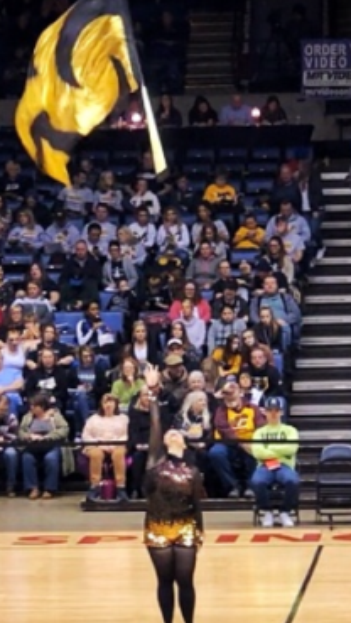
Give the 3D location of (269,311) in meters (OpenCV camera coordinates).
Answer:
(0.99, 0.00, 22.50)

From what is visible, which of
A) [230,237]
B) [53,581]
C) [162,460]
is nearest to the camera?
[162,460]

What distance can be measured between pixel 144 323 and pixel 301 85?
21.7 ft

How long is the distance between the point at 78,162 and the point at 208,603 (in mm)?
12399

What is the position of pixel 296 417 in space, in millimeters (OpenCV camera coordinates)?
(1284, 1132, 22571)

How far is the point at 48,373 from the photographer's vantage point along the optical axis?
2189 cm

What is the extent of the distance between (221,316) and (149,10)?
32.4 feet

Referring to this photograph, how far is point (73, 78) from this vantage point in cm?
2266

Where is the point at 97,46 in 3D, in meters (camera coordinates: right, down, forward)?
(-0.85, -2.85, 22.81)

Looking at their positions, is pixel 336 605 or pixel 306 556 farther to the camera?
pixel 306 556

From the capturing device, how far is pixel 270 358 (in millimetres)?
21629

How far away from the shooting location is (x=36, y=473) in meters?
21.6

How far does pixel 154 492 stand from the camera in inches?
544

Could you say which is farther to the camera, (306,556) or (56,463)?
(56,463)

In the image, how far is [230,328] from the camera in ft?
73.8

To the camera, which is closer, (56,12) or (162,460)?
(162,460)

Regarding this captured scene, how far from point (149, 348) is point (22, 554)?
478 centimetres

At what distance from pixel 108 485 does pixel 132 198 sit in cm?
606

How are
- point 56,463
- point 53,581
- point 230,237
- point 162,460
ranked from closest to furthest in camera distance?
point 162,460 → point 53,581 → point 56,463 → point 230,237

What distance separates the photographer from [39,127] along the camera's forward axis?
22.2 m

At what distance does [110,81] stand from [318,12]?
32.0 feet

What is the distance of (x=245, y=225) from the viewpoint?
2506 centimetres

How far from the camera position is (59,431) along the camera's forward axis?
21.3 m
